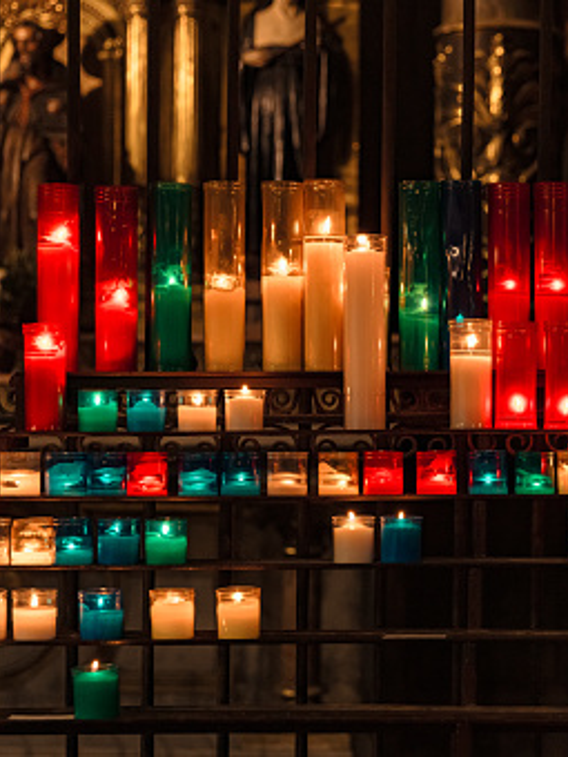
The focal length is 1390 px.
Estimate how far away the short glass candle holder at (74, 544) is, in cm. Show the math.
Edge pixels: (75, 516), (74, 565)
Physical size ≈ 10.6 cm
Size in pixels = √((75 − 74)² + (565 − 516)²) = 49 px
Distance from the camera = focal length × physical size ÷ size in pixels = 1390 × 10.6 ÷ 49 = 300.7 cm
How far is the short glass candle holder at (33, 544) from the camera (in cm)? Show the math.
Edge pixels: (33, 516), (33, 565)
Physical size ≈ 10.5 cm
Size in pixels = 565 − 516 = 49 px
Distance from the camera = focal length × physical size ÷ size in pixels = 1390 × 10.5 ÷ 49 = 297.9 cm
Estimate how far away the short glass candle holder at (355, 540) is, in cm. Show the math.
Edge pixels: (351, 511), (351, 563)
Physical size ≈ 11.5 cm
Size in pixels = 563 − 511 = 52 px
Distance from the camera = focal length × physical size ÷ size in pixels = 1390 × 11.5 ÷ 52 = 307.4 cm
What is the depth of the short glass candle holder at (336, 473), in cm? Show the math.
Edge pixels: (338, 451), (338, 495)
Physical size ≈ 9.7 cm
Size in pixels = 495 − 451 = 44 px
Distance from the camera = focal length × physical size ÷ size in pixels = 1390 × 9.7 ÷ 44 = 306.4 cm
